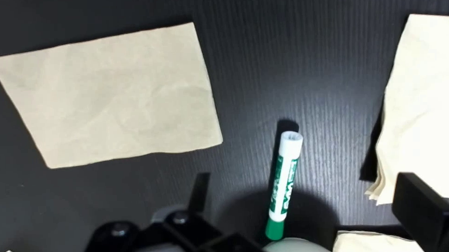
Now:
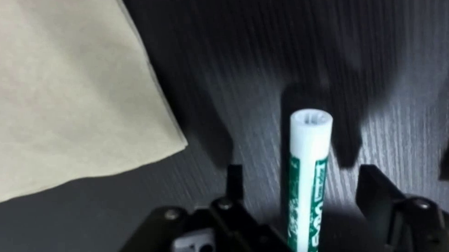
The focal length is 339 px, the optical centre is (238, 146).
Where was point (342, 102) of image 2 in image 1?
[309, 130]
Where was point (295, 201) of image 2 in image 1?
[277, 180]
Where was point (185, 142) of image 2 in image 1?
[222, 140]
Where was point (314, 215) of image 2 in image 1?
[287, 190]
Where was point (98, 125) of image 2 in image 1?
[177, 125]
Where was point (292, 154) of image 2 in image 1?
[279, 154]
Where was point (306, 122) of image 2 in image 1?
[289, 138]
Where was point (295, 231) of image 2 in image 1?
[275, 198]
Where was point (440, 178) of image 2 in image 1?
[359, 178]
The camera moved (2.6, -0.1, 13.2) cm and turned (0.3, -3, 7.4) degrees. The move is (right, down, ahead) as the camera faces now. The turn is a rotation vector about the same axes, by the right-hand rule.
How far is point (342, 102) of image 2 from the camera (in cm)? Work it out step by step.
In image 1: (309, 130)
Lens distortion: small
Corrected for the turn = (309, 130) rotated by (-0.3, 3, -7.4) degrees = (325, 121)
Parallax in y = 121 - 102 = 19 px
Pixels from centre = 121 - 146 = -25 px
Depth = (focal length * move down - pixels from centre * move ahead) / parallax = (339 * (-0.1) - (-25) * 13.2) / 19 = (-33.9 - (-330)) / 19 = 296.1 / 19 = 15.6 cm
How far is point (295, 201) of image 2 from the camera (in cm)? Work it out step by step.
In image 1: (277, 180)
Lens distortion: small
Corrected for the turn = (277, 180) rotated by (-0.3, 3, -7.4) degrees = (299, 176)
Parallax in y = 176 - 201 = -25 px
Pixels from centre = 176 - 146 = 30 px
Depth = (focal length * move down - pixels from centre * move ahead) / parallax = (339 * (-0.1) - 30 * 13.2) / (-25) = (-33.9 - 396) / (-25) = -429.9 / (-25) = 17.2 cm
